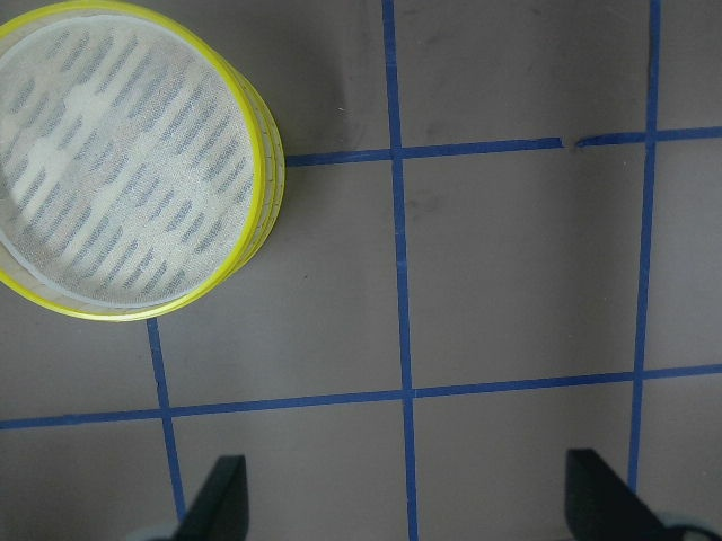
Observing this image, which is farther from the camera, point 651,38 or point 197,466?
point 197,466

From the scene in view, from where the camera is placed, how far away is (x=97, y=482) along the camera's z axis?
53.3 cm

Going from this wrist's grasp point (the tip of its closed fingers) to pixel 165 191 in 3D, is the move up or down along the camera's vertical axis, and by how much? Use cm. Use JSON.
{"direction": "up", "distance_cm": 11.7}

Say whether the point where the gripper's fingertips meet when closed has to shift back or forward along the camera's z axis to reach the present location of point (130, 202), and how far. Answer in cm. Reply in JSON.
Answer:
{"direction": "forward", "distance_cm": 23.0}

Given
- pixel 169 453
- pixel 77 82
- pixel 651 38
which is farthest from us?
pixel 169 453

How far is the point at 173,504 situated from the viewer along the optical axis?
0.542m

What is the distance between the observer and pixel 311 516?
55.0 cm

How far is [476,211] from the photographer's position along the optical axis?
48.6cm

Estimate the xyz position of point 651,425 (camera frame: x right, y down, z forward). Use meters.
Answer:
(0.295, 0.165, 0.541)

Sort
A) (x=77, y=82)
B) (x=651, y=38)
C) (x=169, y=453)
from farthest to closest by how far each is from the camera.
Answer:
(x=169, y=453) > (x=651, y=38) > (x=77, y=82)

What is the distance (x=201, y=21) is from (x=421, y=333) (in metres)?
0.342

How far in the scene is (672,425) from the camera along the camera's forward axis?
54.2 centimetres

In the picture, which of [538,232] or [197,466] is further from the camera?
[197,466]

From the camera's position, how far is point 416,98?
46.3 cm

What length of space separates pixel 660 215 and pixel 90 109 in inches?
19.54

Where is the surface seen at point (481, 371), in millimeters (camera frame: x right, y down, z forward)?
(113, 105, 522)

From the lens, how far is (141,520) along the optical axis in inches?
21.44

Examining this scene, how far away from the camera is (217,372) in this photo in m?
0.512

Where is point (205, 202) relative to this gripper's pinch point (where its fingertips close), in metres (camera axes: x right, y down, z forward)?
(-0.132, -0.109, 0.231)

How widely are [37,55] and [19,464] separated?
406mm

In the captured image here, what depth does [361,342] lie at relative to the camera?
0.511m

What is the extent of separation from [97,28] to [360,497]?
19.03 inches

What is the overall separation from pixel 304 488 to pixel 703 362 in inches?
16.91

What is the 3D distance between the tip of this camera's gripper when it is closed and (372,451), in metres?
0.399

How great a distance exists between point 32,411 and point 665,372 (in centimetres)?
63.6

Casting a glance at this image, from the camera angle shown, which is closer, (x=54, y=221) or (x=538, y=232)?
(x=54, y=221)

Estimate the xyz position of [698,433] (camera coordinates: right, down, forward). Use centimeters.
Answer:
(34.8, 17.5, 54.6)
